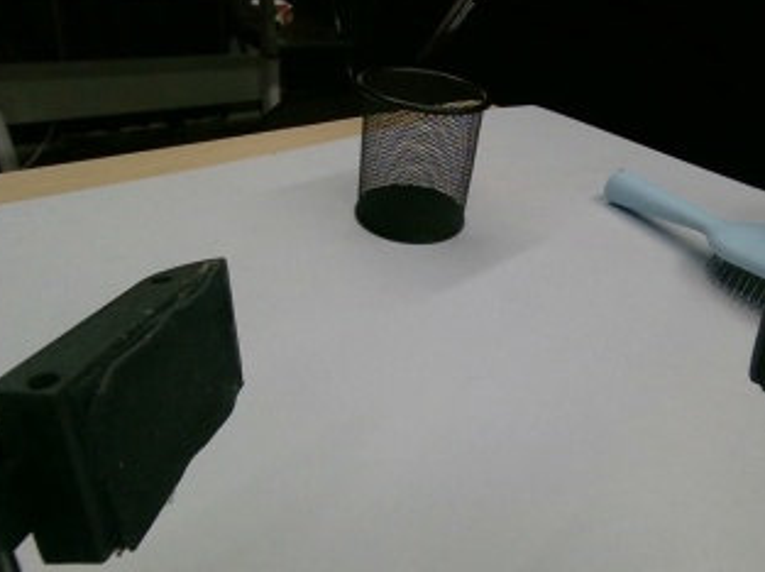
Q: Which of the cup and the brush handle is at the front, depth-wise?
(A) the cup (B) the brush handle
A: (A)
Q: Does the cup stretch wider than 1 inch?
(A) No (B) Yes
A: (B)
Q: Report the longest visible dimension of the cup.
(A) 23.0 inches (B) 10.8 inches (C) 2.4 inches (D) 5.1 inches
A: (D)
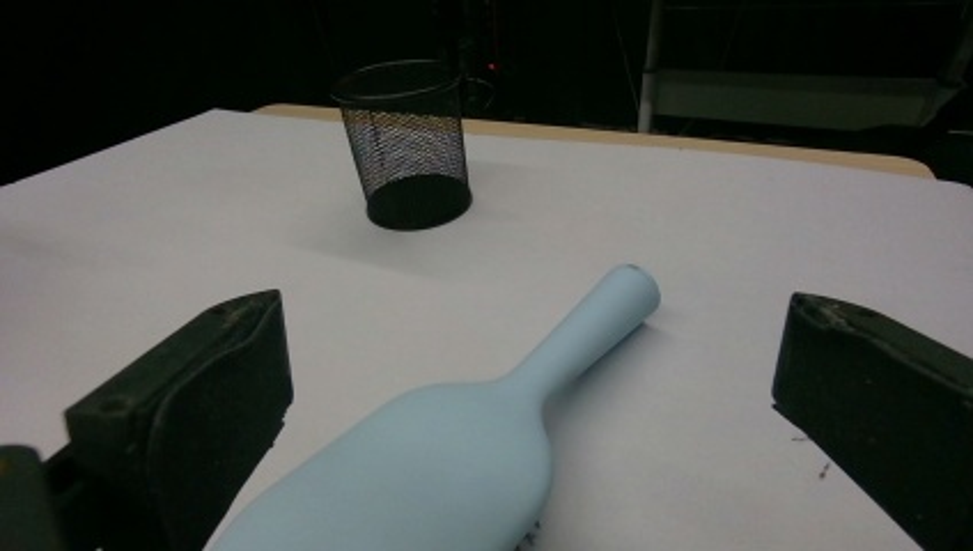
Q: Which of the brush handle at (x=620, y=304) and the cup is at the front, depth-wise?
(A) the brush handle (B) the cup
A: (A)
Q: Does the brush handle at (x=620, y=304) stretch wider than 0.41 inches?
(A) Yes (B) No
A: (A)
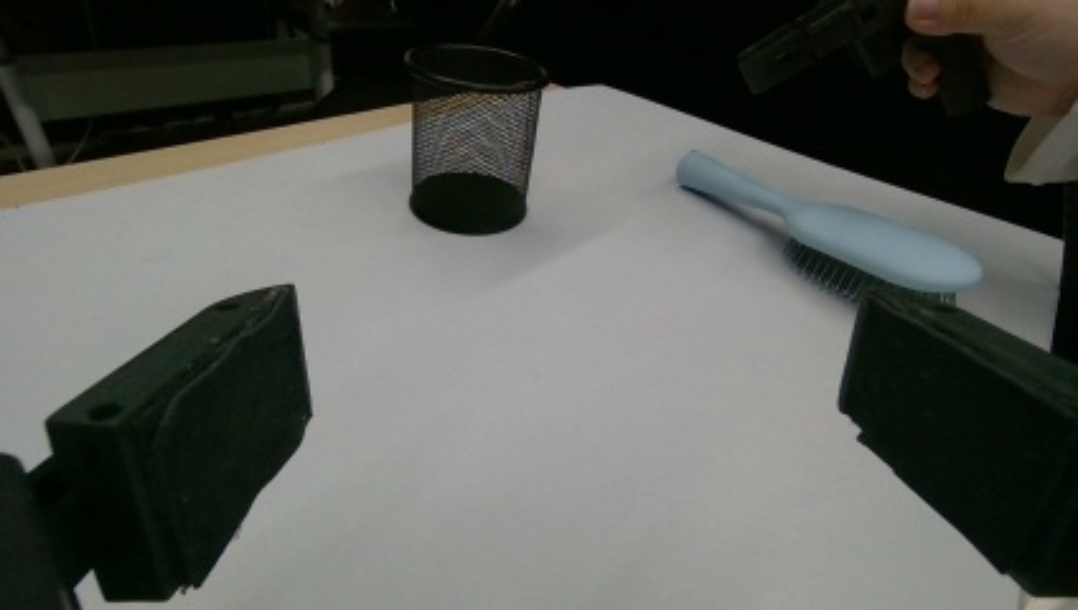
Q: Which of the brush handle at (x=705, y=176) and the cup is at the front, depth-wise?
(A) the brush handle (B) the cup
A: (B)
